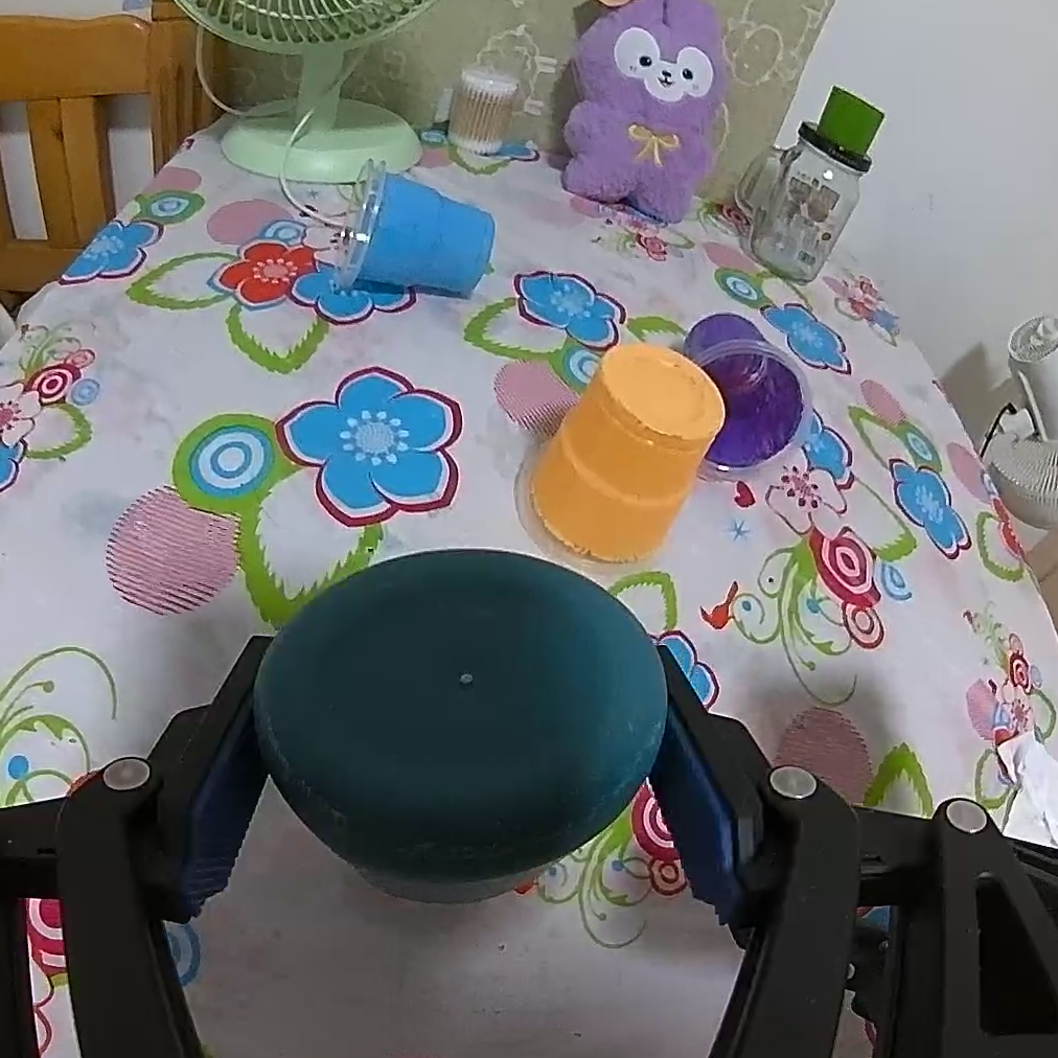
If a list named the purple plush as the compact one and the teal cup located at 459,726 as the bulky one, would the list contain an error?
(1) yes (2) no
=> 1
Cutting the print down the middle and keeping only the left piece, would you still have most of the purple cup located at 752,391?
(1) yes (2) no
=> 2
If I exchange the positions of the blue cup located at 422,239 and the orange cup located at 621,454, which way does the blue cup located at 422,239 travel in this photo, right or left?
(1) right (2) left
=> 1
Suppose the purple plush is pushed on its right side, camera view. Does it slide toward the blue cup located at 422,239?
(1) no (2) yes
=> 2
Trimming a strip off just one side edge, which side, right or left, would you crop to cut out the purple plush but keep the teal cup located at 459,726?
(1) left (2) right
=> 2
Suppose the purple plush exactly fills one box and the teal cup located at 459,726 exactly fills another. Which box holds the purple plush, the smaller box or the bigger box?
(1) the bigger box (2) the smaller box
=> 1
